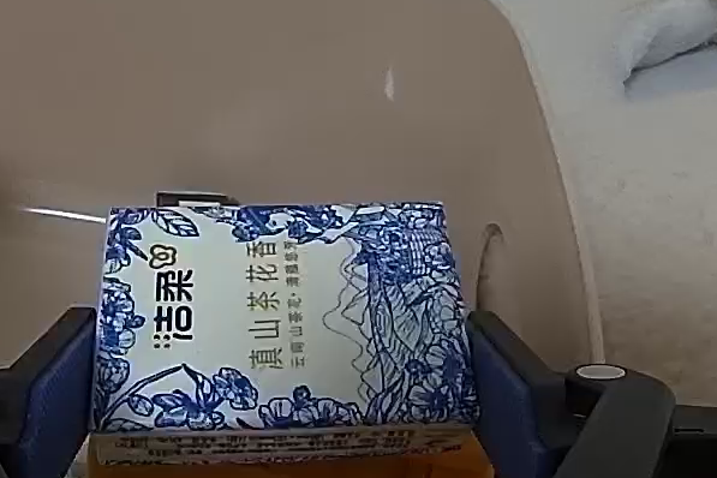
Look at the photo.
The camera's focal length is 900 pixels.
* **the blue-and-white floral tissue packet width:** 5.5 centimetres
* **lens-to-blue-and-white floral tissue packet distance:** 13.0 centimetres
